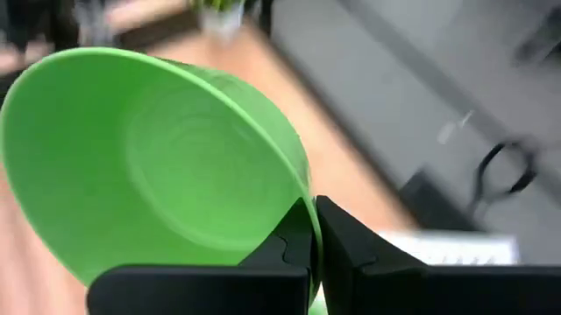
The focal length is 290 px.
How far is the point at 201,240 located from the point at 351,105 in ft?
5.619

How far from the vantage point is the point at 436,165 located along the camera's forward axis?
1.570 meters

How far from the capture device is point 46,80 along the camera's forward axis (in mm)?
98

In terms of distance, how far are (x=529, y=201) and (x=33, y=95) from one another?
74.38 inches

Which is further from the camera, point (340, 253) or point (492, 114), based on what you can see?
point (492, 114)

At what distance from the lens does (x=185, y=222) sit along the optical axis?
0.509 feet

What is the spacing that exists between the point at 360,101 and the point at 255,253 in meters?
1.803

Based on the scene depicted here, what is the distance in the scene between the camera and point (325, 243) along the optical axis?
84mm

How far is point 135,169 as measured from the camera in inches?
5.89

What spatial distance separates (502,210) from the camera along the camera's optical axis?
1429mm

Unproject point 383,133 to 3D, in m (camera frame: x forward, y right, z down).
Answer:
(1.661, 0.598, -0.149)

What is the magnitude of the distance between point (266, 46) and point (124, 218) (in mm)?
591

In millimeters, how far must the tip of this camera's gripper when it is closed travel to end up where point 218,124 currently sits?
61

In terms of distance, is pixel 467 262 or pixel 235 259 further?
pixel 467 262

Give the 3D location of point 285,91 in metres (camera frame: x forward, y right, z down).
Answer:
(0.597, 0.008, -0.142)

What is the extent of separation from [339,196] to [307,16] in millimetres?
1864

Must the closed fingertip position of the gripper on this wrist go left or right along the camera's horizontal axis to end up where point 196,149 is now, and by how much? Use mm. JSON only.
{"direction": "left", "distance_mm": 53}

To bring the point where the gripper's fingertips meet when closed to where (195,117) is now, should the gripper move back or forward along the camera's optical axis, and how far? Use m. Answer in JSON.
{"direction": "forward", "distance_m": 0.029}

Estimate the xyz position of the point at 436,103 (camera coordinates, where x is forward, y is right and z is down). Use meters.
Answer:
(1.706, 0.935, -0.334)

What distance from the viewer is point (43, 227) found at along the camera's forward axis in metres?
0.121

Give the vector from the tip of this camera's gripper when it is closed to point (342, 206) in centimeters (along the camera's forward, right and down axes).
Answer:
(37.5, 9.3, 6.2)

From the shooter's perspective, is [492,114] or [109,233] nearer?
[109,233]

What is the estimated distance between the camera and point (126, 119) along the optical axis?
137mm

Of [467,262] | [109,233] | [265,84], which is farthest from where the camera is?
[265,84]

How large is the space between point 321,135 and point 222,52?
0.996ft

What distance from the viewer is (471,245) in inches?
12.49

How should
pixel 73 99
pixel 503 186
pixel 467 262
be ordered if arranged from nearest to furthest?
pixel 73 99, pixel 467 262, pixel 503 186
